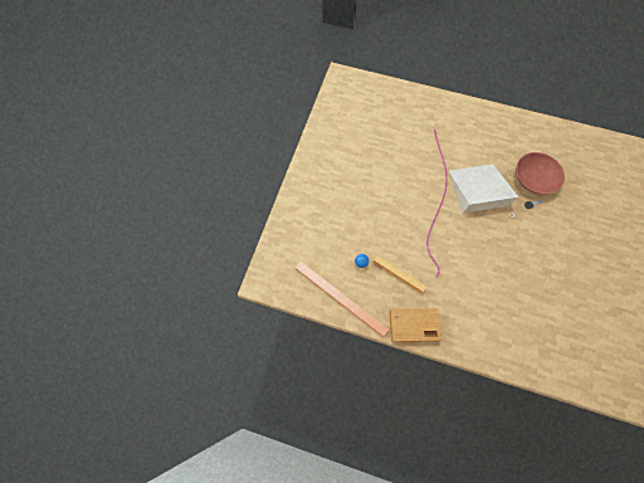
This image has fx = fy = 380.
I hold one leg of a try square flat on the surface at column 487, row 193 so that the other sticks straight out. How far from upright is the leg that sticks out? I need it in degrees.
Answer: 22
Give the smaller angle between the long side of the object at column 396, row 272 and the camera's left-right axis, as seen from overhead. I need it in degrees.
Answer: 35
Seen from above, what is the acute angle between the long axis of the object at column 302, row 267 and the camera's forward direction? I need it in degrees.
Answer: 52
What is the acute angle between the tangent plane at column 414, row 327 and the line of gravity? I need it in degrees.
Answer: 90
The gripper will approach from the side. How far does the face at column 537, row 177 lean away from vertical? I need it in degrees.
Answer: 89
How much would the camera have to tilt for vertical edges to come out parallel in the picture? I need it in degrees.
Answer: 69
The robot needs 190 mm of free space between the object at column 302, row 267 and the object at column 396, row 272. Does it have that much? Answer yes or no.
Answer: no
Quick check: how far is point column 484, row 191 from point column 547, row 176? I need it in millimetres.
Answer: 184
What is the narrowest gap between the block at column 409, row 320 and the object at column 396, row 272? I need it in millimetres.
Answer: 36
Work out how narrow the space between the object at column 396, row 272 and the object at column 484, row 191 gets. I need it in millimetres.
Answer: 208
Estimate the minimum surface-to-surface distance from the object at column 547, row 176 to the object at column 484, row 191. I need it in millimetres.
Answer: 28
